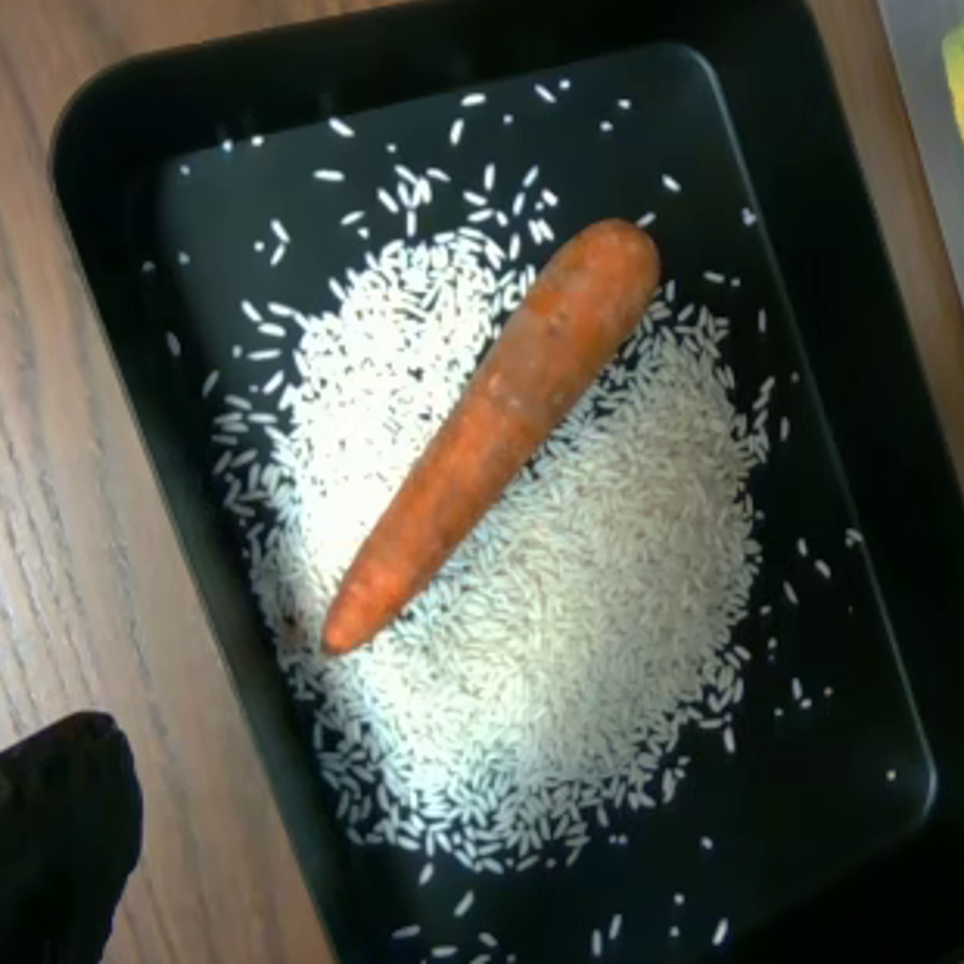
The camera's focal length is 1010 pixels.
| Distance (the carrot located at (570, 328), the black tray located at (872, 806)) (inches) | 6.9 |
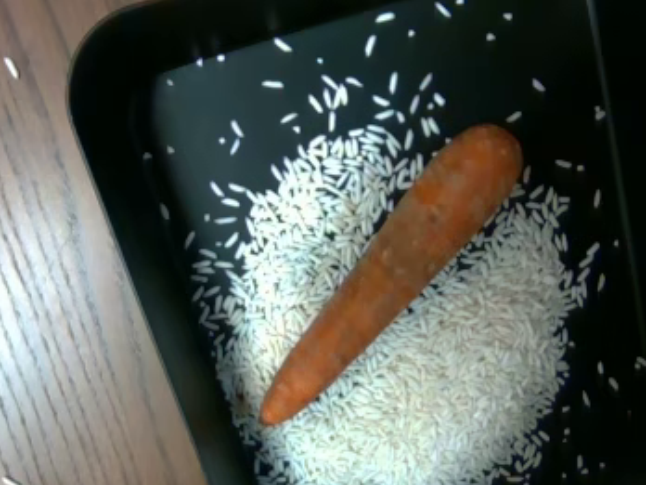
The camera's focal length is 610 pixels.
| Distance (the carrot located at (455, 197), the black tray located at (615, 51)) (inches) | 3.2 |
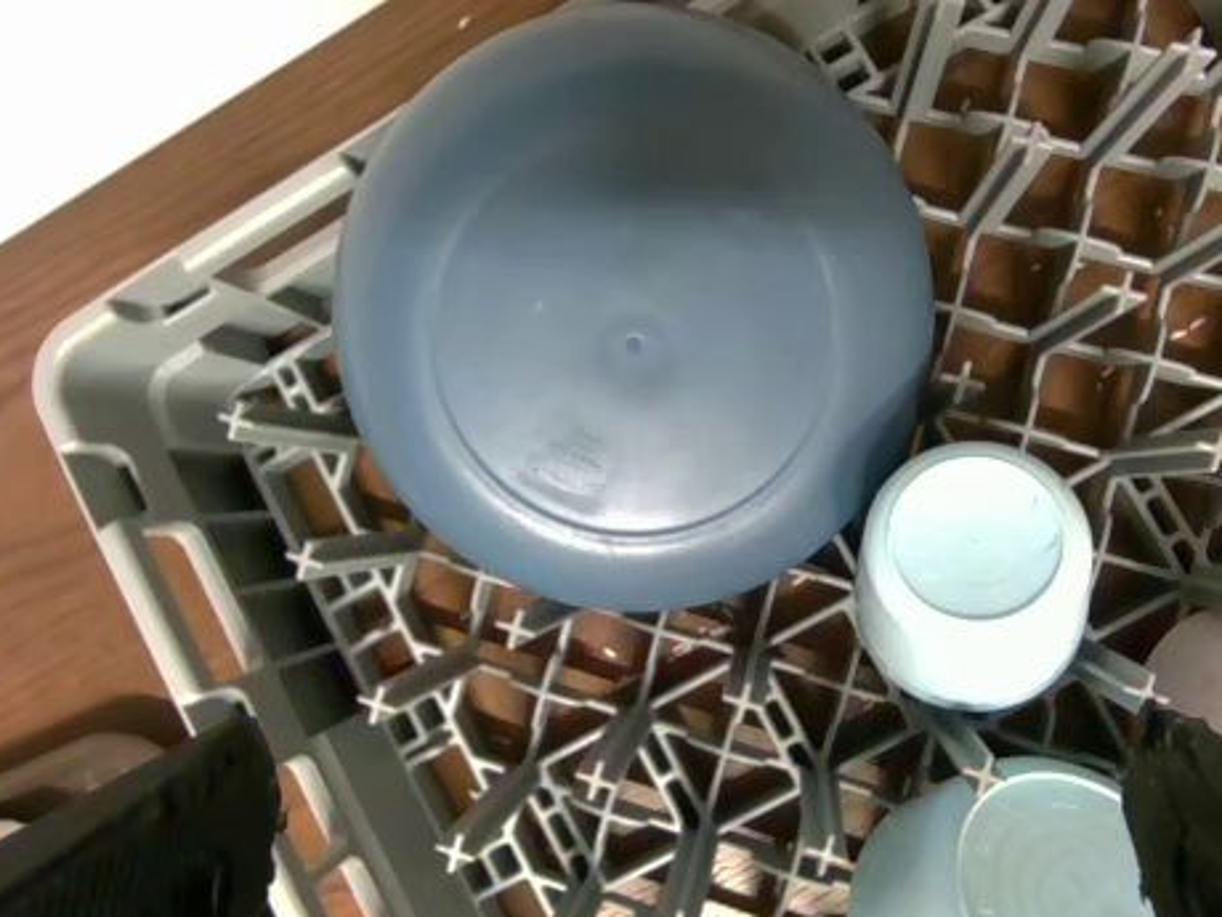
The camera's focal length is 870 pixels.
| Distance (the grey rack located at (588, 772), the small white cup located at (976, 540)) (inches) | 6.7 |
